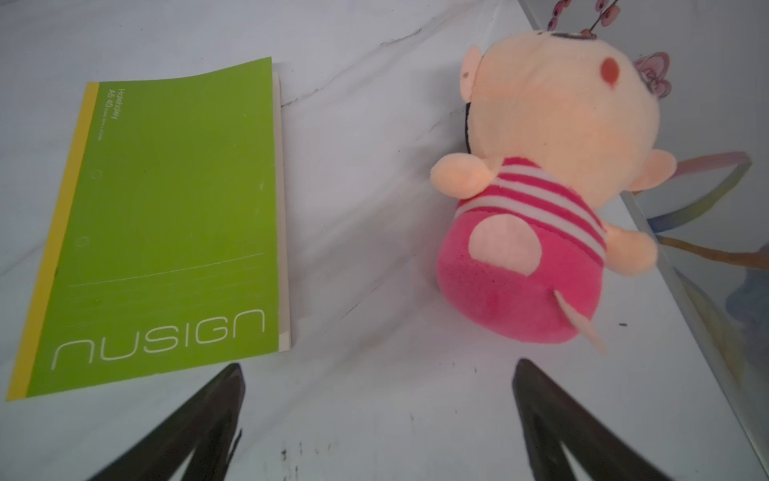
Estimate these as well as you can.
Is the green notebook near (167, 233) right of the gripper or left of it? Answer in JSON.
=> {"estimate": "left"}
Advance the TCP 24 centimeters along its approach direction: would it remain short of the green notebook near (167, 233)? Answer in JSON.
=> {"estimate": false}
